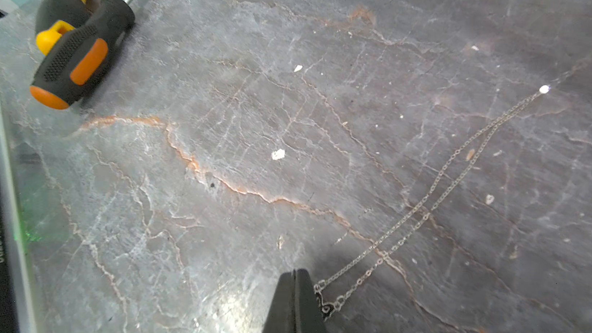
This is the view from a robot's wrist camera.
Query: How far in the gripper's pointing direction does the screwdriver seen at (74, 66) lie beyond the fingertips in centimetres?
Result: Close to 11.9 cm.
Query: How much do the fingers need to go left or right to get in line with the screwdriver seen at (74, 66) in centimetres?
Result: 16.1 cm to the left or so.
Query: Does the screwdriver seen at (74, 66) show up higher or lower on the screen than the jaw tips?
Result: In the photo, the screwdriver seen at (74, 66) appears higher than the jaw tips.
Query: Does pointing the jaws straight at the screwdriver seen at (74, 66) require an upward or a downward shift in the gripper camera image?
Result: Camera frame says up.
